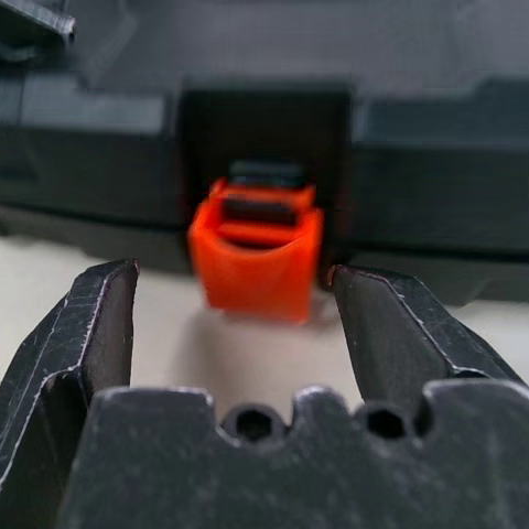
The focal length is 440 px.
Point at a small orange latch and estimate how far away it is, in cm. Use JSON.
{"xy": [256, 254], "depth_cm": 9.5}
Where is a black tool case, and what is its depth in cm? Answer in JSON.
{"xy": [417, 110], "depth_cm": 7.7}
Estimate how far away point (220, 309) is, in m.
0.117
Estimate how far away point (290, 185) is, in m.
0.097
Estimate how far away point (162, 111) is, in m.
0.090
